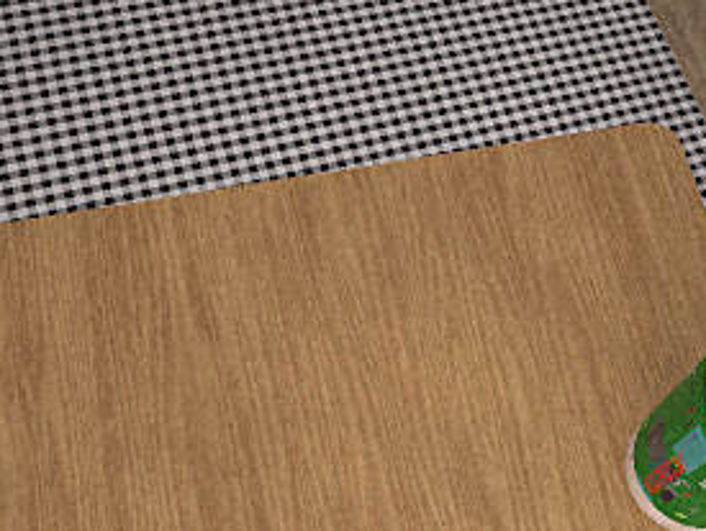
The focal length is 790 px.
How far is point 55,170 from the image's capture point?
426 mm

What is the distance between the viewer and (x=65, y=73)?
1.483ft

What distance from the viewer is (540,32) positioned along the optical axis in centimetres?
45.1

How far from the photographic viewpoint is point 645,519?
0.322 m

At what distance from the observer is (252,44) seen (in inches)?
17.92

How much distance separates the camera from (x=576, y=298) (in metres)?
0.375
